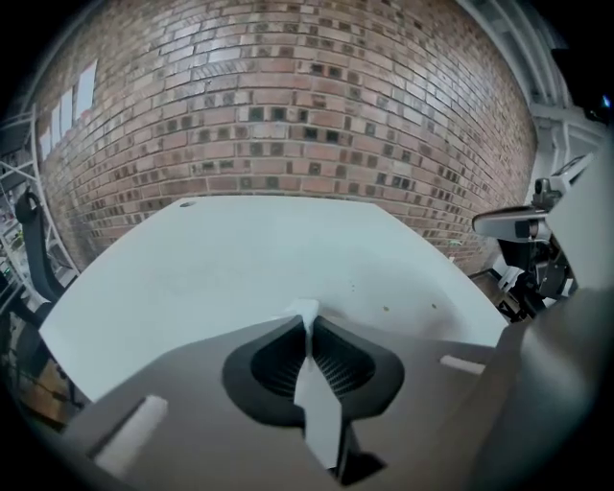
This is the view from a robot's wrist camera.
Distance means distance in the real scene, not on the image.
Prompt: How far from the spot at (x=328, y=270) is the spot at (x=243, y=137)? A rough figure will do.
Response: About 51 centimetres

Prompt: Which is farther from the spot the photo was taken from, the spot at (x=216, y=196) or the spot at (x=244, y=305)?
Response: The spot at (x=216, y=196)

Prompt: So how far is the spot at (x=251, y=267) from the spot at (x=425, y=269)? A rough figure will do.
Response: About 30 centimetres

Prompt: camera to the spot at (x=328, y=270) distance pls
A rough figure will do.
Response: About 21 centimetres

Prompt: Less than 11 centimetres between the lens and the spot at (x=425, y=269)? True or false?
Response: False

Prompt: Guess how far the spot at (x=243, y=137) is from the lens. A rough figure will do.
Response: About 40 centimetres

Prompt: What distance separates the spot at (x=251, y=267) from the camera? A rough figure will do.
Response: About 20 centimetres

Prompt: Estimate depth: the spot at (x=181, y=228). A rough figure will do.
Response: About 27 centimetres

